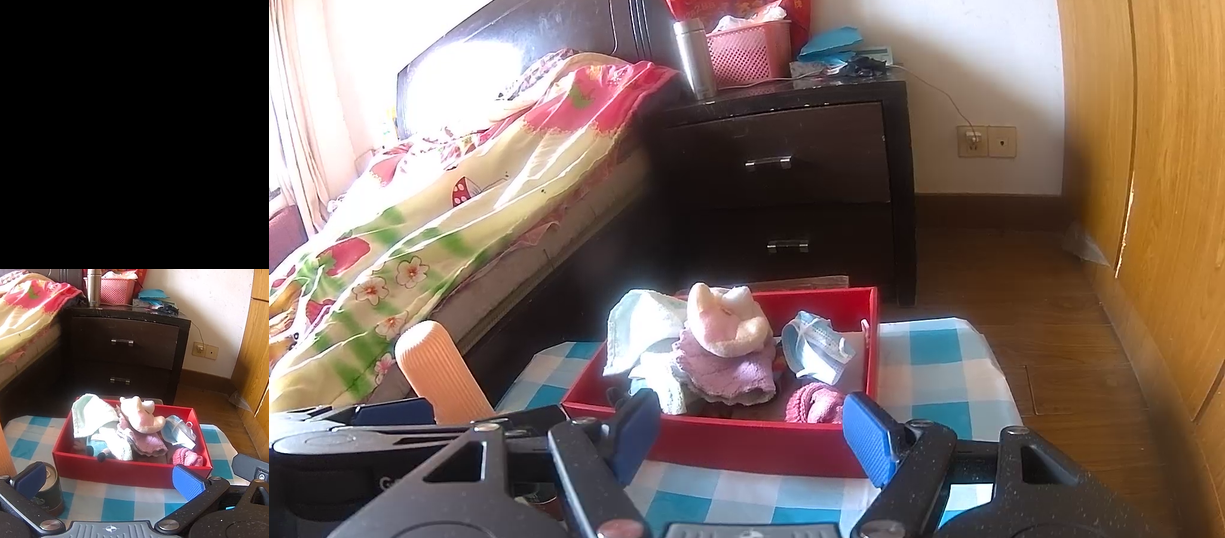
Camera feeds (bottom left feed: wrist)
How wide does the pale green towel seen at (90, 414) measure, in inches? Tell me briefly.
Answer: Around 3.0 inches across.
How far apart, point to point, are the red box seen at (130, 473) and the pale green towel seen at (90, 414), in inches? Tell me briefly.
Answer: They're about 5.3 inches apart.
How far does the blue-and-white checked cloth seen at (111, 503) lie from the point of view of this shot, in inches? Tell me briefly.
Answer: It's about 13.1 inches away.
